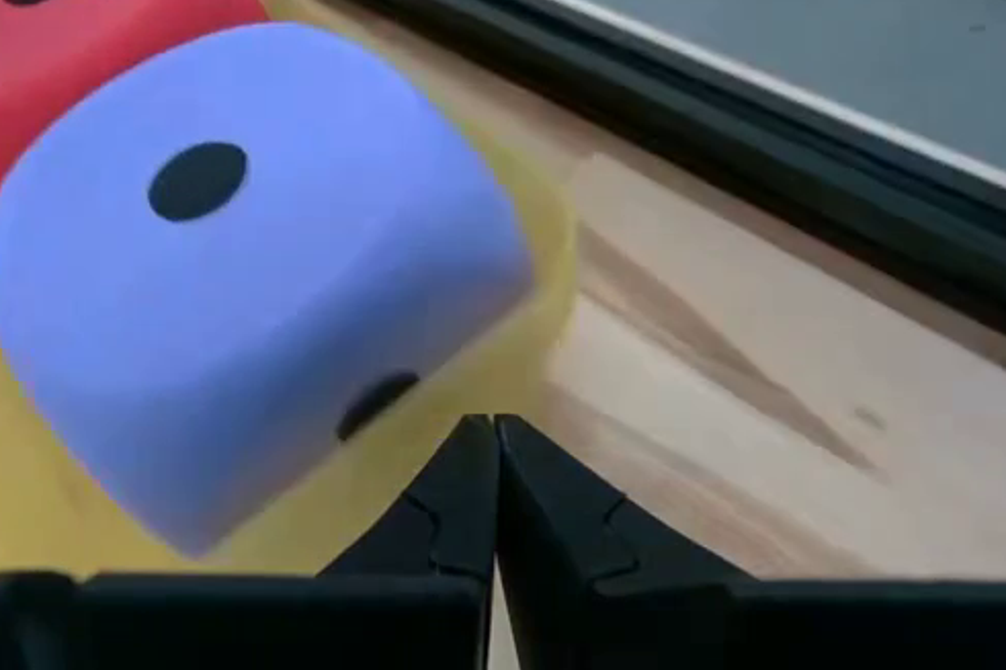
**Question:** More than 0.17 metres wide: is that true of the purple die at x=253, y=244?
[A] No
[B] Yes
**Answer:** A

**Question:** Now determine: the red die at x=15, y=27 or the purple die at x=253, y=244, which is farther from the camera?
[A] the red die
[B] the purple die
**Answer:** A

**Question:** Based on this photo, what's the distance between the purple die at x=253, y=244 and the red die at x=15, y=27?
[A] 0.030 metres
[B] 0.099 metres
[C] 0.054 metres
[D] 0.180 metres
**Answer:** B

